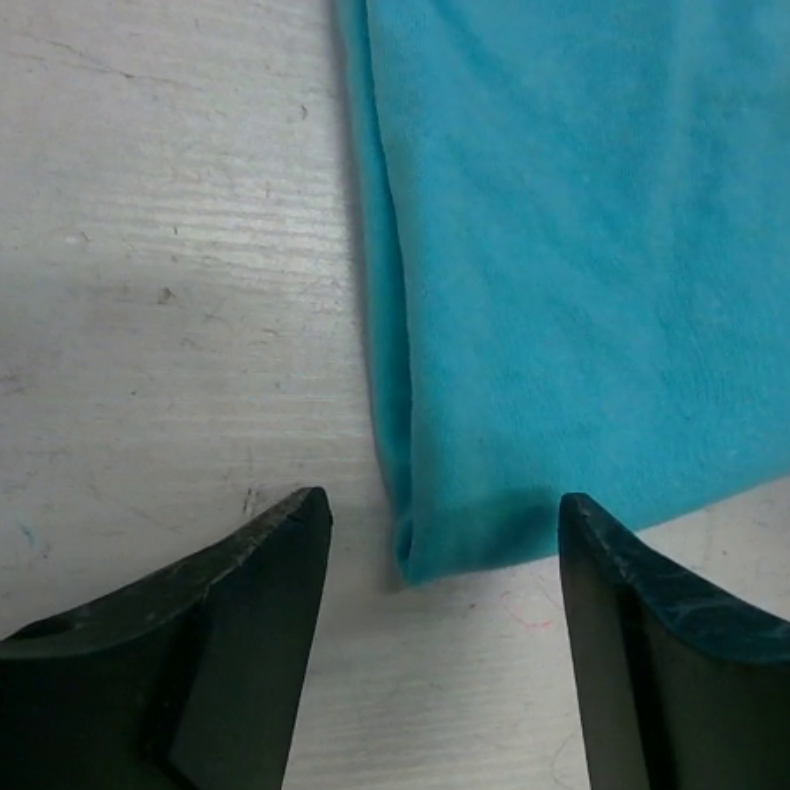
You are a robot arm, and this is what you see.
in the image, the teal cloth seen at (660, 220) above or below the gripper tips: Above.
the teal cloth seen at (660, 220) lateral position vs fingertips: 5.2 cm to the right.
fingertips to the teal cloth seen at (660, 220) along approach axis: 6.3 cm.
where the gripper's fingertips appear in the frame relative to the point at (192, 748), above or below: Above.
